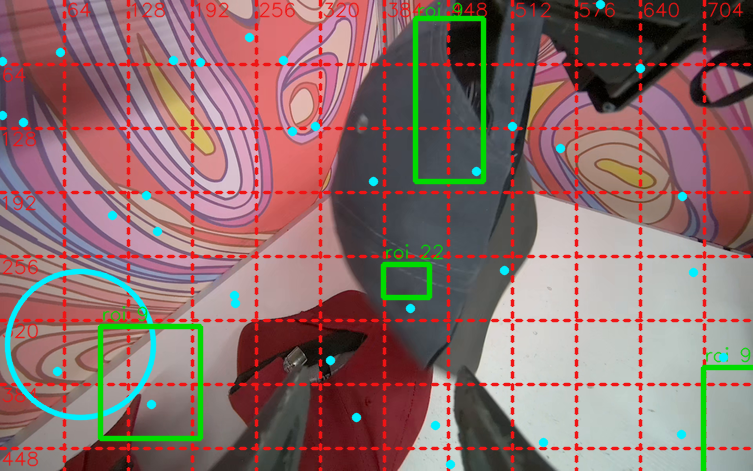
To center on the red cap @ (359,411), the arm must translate left.
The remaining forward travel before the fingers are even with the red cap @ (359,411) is 99 millimeters.
